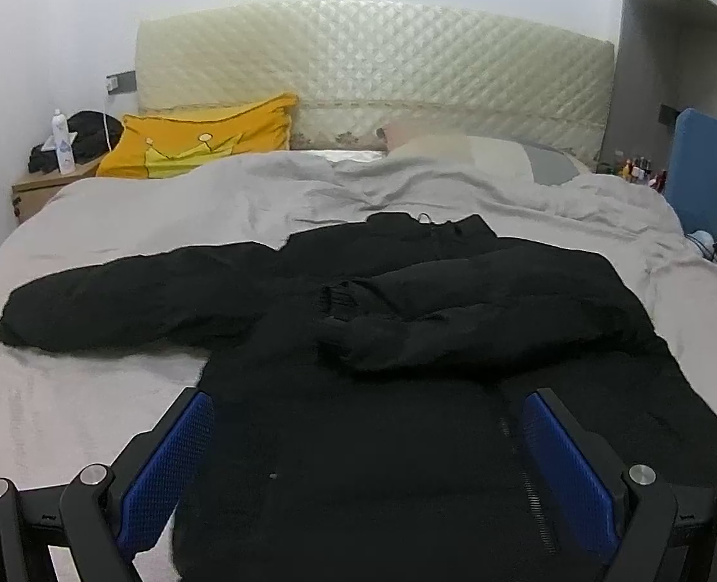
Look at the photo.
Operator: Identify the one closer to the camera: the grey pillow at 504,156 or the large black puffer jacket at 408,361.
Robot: the large black puffer jacket
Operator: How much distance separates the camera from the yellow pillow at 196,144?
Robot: 105.5 cm
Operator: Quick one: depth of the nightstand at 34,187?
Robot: 99.1 cm
